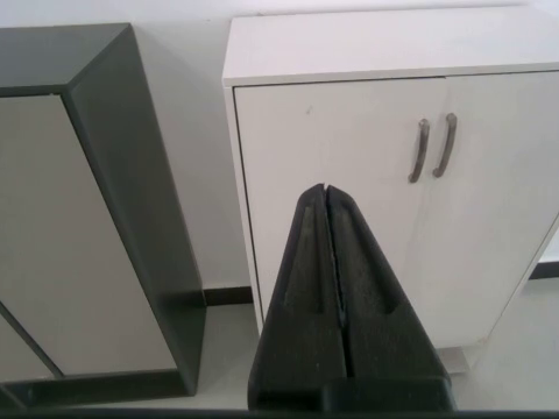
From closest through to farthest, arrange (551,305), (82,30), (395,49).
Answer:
(395,49), (82,30), (551,305)

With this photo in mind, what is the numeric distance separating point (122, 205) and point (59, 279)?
0.176m

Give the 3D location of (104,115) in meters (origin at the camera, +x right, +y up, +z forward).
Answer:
(-0.229, 0.123, 0.505)

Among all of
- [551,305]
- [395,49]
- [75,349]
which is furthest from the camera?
[551,305]

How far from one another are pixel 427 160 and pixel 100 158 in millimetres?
421

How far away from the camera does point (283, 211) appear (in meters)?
0.531

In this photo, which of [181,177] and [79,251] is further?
[181,177]

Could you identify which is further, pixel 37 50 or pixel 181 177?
pixel 181 177

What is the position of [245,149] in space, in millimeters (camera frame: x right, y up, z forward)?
(-41, 74, 469)

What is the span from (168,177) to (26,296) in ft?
1.044

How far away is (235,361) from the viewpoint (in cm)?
93.5

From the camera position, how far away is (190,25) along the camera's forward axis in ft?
2.066

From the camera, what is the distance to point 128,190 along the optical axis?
0.574 m

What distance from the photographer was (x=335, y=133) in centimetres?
45.6

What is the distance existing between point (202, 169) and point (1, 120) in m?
0.393

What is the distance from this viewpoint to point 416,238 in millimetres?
576

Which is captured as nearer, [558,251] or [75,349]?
[75,349]

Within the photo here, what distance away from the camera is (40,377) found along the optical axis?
0.779 m

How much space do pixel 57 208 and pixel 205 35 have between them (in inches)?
14.20

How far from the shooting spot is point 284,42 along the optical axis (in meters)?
0.502

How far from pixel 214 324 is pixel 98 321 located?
0.389 metres

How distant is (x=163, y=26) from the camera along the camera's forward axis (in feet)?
2.066

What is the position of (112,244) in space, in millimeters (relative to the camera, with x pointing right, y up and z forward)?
(-244, -53, 564)
